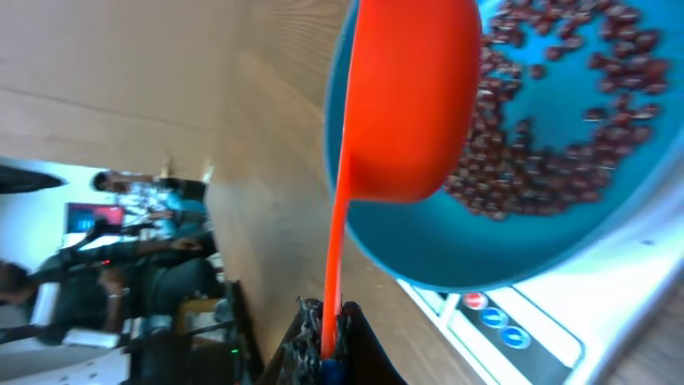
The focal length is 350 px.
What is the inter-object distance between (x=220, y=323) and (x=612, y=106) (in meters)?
0.591

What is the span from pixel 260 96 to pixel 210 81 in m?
0.284

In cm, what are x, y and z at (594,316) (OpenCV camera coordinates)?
(11.1, 5.4, 15.0)

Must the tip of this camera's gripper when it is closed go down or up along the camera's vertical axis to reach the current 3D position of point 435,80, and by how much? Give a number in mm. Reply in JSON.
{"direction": "up", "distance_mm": 63}

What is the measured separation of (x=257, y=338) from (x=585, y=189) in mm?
511

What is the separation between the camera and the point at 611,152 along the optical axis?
13.1 centimetres

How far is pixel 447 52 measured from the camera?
89mm

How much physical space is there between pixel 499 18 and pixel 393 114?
12.9 centimetres

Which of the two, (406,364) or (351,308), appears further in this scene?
(406,364)

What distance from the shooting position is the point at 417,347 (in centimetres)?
26.2

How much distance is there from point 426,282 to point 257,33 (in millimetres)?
704

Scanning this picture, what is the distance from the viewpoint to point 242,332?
548mm

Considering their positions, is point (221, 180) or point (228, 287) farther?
point (221, 180)

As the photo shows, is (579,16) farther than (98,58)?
No

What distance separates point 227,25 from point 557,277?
846 mm

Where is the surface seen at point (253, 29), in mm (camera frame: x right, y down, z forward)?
(-180, -342, 730)

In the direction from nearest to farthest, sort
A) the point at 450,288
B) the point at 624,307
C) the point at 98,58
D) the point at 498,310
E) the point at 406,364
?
the point at 450,288, the point at 624,307, the point at 498,310, the point at 406,364, the point at 98,58

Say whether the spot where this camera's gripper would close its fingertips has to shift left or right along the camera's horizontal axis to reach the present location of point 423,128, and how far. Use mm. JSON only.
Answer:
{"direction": "right", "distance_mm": 23}

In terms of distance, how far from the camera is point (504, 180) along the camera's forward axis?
0.544 ft

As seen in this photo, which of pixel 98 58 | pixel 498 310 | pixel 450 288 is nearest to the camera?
pixel 450 288

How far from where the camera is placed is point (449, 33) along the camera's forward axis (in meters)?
0.089

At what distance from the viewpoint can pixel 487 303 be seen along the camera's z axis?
195mm

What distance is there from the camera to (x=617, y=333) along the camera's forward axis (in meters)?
0.143

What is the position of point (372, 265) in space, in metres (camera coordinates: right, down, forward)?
(0.030, 0.068, 0.317)

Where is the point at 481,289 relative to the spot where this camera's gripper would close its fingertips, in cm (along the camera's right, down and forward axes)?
(4.4, -0.5, 1.2)

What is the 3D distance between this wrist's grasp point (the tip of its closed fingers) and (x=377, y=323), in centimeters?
22.5

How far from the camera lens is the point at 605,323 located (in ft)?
0.480
